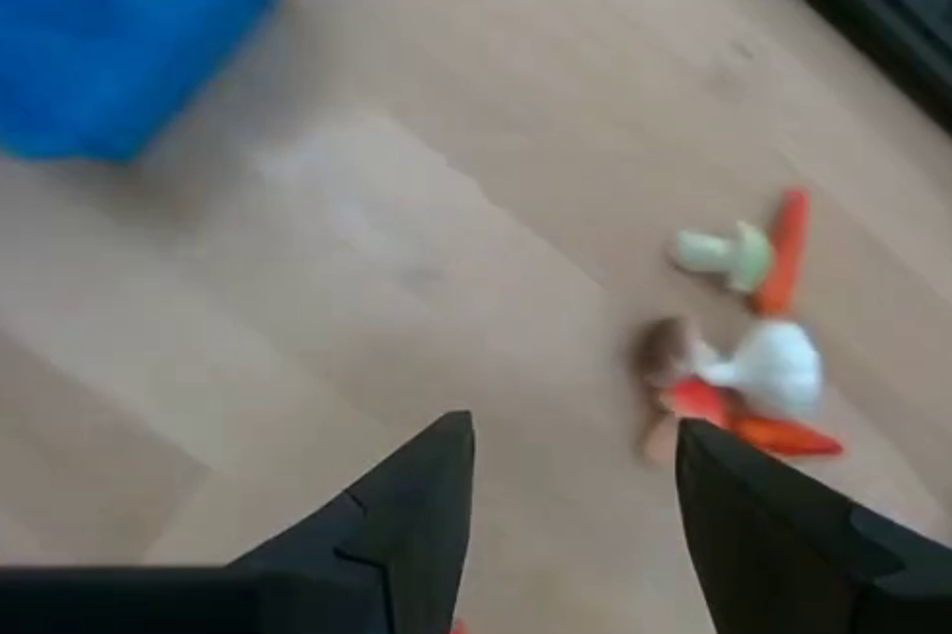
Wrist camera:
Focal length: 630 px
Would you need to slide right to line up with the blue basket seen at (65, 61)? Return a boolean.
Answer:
false
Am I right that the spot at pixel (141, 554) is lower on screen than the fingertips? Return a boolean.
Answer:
true
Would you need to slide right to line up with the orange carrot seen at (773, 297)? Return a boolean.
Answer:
true
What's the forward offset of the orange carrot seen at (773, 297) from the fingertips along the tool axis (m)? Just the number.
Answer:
0.150
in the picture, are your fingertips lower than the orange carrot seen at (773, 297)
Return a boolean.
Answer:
true
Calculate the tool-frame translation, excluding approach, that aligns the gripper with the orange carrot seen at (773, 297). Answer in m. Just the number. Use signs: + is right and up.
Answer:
(0.091, -0.022)
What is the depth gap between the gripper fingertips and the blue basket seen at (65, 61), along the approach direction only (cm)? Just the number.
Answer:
13.4
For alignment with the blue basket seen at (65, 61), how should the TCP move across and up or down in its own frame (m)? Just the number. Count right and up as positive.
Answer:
(-0.166, 0.067)
